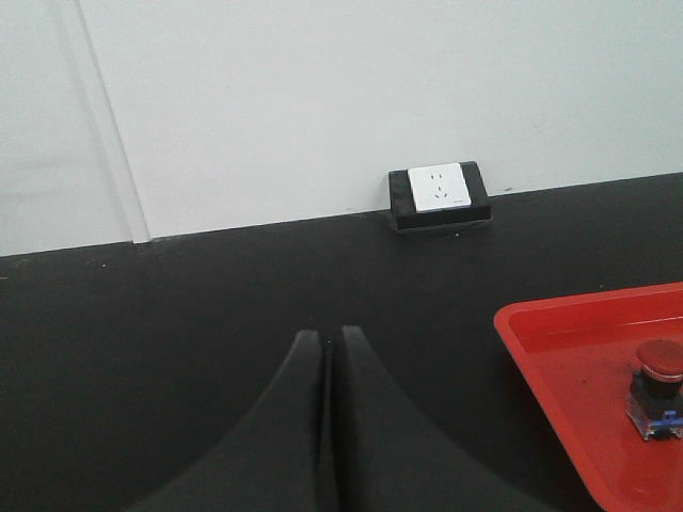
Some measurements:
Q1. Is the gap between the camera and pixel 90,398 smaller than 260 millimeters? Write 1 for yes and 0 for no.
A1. 0

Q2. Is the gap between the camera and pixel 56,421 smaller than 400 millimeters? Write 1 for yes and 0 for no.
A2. 0

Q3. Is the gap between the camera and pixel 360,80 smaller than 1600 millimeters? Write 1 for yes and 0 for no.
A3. 1

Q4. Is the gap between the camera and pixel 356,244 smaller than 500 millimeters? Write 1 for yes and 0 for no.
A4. 0

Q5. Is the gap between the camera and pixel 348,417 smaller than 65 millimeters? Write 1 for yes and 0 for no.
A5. 0

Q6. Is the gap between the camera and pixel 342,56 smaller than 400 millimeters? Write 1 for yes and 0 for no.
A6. 0

